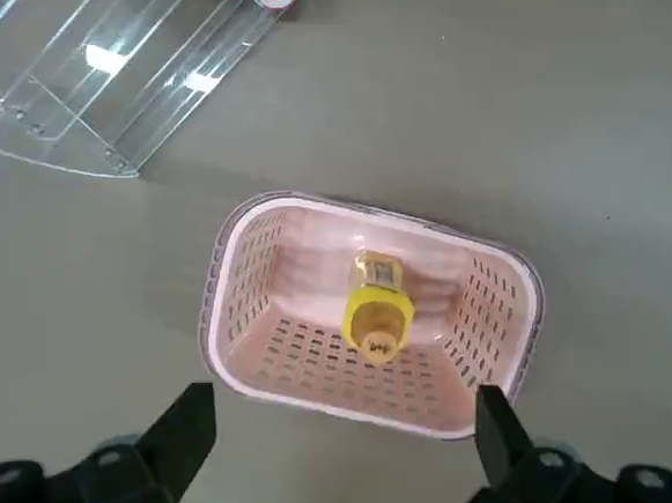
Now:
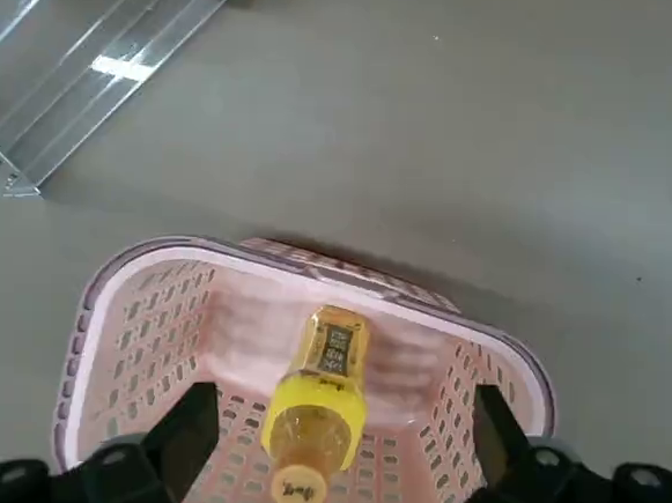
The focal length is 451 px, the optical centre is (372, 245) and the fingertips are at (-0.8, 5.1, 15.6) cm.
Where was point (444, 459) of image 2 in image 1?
[465, 357]
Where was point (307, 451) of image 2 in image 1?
[381, 323]
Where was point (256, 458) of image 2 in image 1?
[325, 362]
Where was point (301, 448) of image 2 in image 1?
[377, 322]
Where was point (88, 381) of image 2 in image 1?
[223, 294]
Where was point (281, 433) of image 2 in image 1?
[360, 317]
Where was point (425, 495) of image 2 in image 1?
[453, 383]
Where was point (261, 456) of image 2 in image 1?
[329, 360]
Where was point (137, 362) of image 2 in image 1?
[241, 289]
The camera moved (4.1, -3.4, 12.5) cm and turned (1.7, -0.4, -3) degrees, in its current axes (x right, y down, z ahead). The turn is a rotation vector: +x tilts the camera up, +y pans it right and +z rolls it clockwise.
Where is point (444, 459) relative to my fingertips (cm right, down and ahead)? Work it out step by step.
In image 1: (465, 357)
Lens distortion: small
Without the rotation = (465, 357) rotated by (-1.7, 0.4, 3) degrees = (463, 376)
Disparity in y = 376 − 459 = -83 px
Pixels from centre = 376 − 245 = 131 px
Depth = (focal length × move down − pixels from centre × move ahead) / disparity = (451 × (-3.4) − 131 × 12.5) / (-83) = (-1533.4 − 1637.5) / (-83) = -3170.9 / (-83) = 38.2 cm
Right of the camera ≈ 6.2 cm
Down from the camera ≈ 18.3 cm
Offset = (right, down, depth) − fingertips = (6.2, 18.3, 38.2) − (-0.8, 5.1, 15.6) = (7.0, 13.2, 22.6) cm
If I closed now, would that point be between the fingertips? no
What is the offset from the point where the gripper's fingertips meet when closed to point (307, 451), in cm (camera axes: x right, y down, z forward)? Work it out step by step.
In image 1: (381, 323)
Lens distortion: small
Without the rotation = (381, 323) rotated by (-1.7, 0.4, 3) degrees = (380, 337)
Disparity in y = 337 − 451 = -114 px
Pixels from centre = 337 − 245 = 92 px
Depth = (focal length × move down − pixels from centre × move ahead) / disparity = (451 × (-3.4) − 92 × 12.5) / (-114) = (-1533.4 − 1150) / (-114) = -2683.4 / (-114) = 23.5 cm
Right of the camera = (x − centre x) × depth / focal length = (307 − 372) × 23.5 / 451 = -3.4 cm
Down from the camera = (y − centre y) × depth / focal length = (451 − 245) × 23.5 / 451 = 10.7 cm
Offset = (right, down, depth) − fingertips = (-3.4, 10.7, 23.5) − (-0.8, 5.1, 15.6) = (-2.6, 5.6, 7.9) cm
If I closed now, would that point be between the fingertips? no
